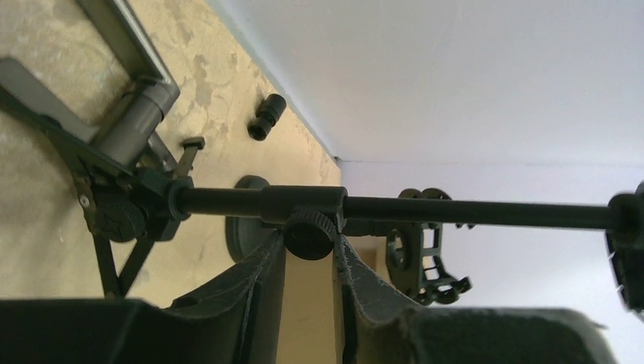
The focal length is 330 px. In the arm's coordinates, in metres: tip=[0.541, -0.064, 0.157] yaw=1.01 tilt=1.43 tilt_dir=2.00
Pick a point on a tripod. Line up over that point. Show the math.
Tripod: pixel (140, 196)
Where the gripper would land: (156, 236)
Error right in the image ~ -0.008 m
Error up in the image ~ 0.020 m
Image right, in the arm's axes = (cos(yaw), sin(yaw)) = (cos(1.01), sin(1.01)) = (0.532, 0.847)
Image up, in the arm's axes = (-sin(yaw), cos(yaw)) = (-0.847, 0.532)
Move = error right * image right + error up * image up = -0.008 * (0.532, 0.847) + 0.020 * (-0.847, 0.532) = (-0.021, 0.004) m
New position = tip + move = (0.541, -0.064) + (-0.021, 0.004) = (0.520, -0.060) m
Length of the move = sqrt((-0.021)**2 + 0.004**2) = 0.021 m
Lined up before the move (within 0.02 m)? 0.021 >= 0.02, so no
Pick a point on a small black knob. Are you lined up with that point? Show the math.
Small black knob: pixel (311, 233)
Where the gripper would land: (156, 236)
Error right in the image ~ -0.017 m, ignoring height (the point only appears right of the landing spot because of the viewpoint)
Error up in the image ~ 0.002 m
Image right, in the arm's axes = (cos(yaw), sin(yaw)) = (cos(1.01), sin(1.01)) = (0.532, 0.847)
Image up, in the arm's axes = (-sin(yaw), cos(yaw)) = (-0.847, 0.532)
Move = error right * image right + error up * image up = -0.017 * (0.532, 0.847) + 0.002 * (-0.847, 0.532) = (-0.011, -0.013) m
New position = tip + move = (0.541, -0.064) + (-0.011, -0.013) = (0.530, -0.077) m
Length of the move = sqrt((-0.011)**2 + (-0.013)**2) = 0.017 m
Lined up (within 0.02 m)? 0.017 < 0.02, so yes
